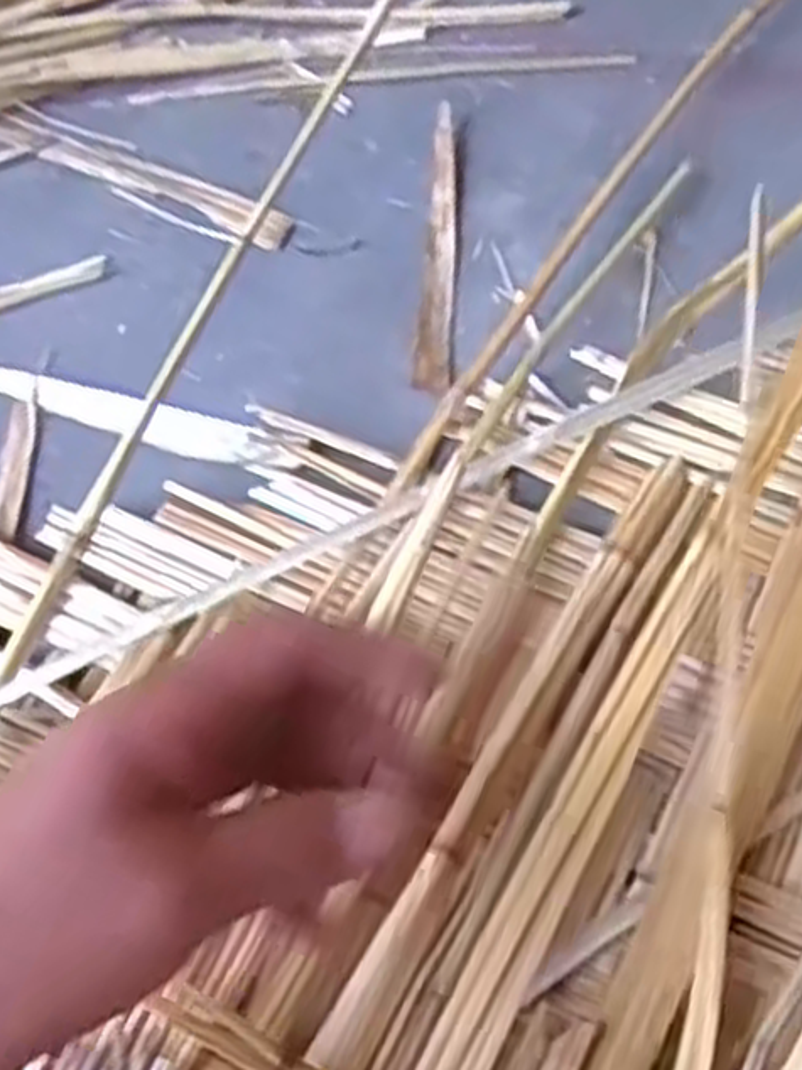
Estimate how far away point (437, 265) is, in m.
0.540
